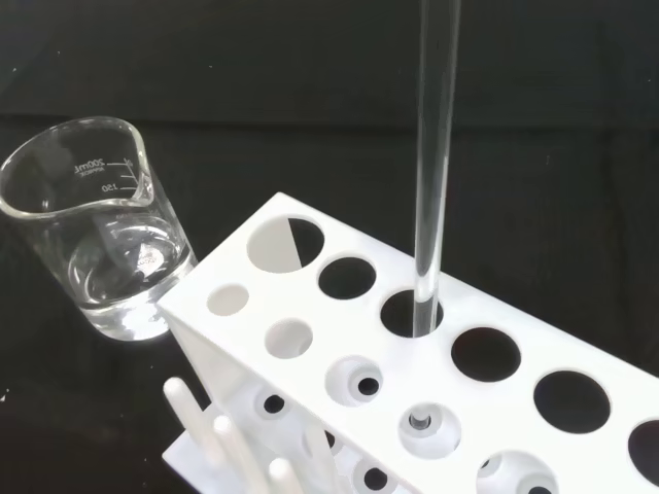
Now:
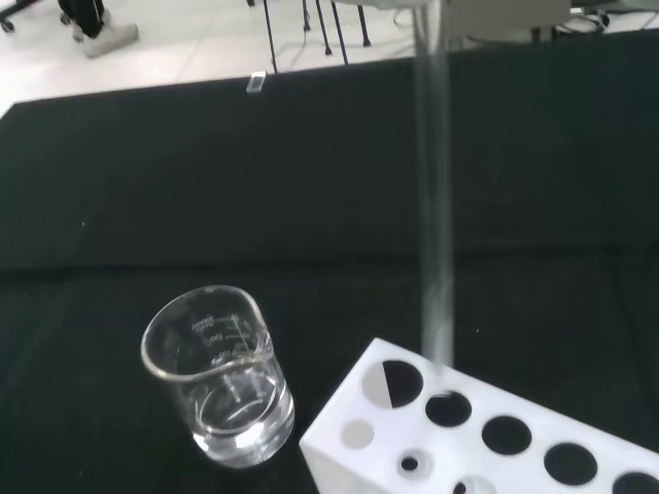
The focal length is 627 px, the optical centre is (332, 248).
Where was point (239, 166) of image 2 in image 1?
[197, 19]
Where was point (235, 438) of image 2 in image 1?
[115, 305]
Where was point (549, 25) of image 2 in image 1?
out of view
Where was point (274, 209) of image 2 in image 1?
[226, 67]
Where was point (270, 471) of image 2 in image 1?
[157, 348]
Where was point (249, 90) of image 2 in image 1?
out of view
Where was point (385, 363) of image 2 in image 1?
[291, 223]
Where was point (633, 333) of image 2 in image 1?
[615, 231]
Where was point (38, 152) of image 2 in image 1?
out of view
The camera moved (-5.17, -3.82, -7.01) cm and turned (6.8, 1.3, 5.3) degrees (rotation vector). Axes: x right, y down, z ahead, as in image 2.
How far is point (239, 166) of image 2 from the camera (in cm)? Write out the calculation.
In image 1: (197, 19)
Lens distortion: small
With the camera's turn undone = (197, 19) rotated by (-6.8, -1.3, -5.3) degrees = (170, 113)
Shift in x = 170 - 239 = -69 px
Pixels from centre = 170 - 332 = -162 px
Depth = (focal length · move right - pixels from centre · move ahead) / shift = (627 · (-5.17) - (-162) · (-7.01)) / (-69) = (-3241.59 - 1135.62) / (-69) = -4377.21 / (-69) = 63.4 cm
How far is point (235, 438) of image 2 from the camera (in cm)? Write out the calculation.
In image 1: (115, 305)
Lens distortion: small
With the camera's turn undone = (115, 305) rotated by (-6.8, -1.3, -5.3) degrees = (104, 403)
Shift in x = 104 - 235 = -131 px
Pixels from centre = 104 - 332 = -228 px
Depth = (focal length · move right - pixels from centre · move ahead) / shift = (627 · (-5.17) - (-228) · (-7.01)) / (-131) = (-3241.59 - 1598.28) / (-131) = -4839.87 / (-131) = 36.9 cm
